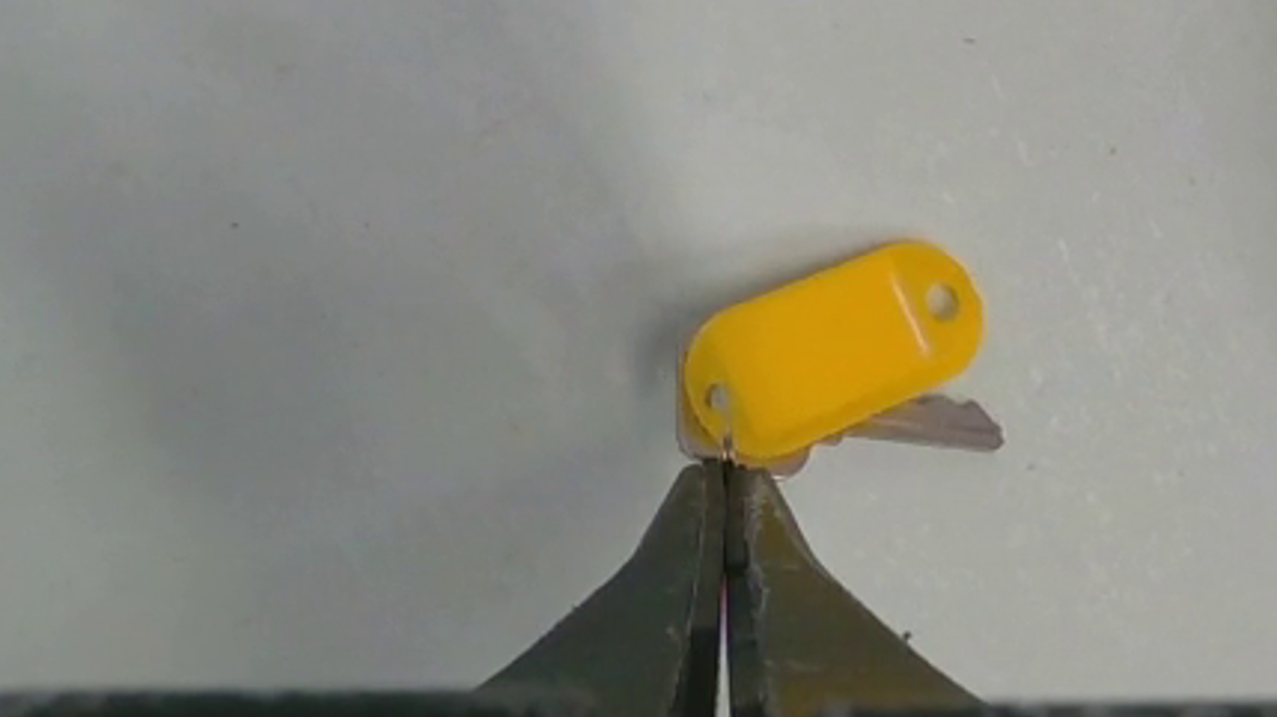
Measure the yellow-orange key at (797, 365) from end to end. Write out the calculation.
Physical span ≈ 4.5 cm
Opposite edges: (691, 412), (975, 288)
Apparent span = √((975 - 691)² + (412 - 288)²) = 310 px
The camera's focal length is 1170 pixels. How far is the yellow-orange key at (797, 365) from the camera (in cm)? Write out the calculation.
Depth = focal length · physical span / apparent span = 1170 · 4.5 / 310 = 17.0 cm
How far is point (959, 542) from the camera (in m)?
0.179
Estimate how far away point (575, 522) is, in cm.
16.8
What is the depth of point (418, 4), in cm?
15.9
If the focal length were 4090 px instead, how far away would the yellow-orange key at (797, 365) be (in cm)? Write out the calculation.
Depth = focal length · physical span / apparent span = 4090 · 4.5 / 310 = 59.4 cm
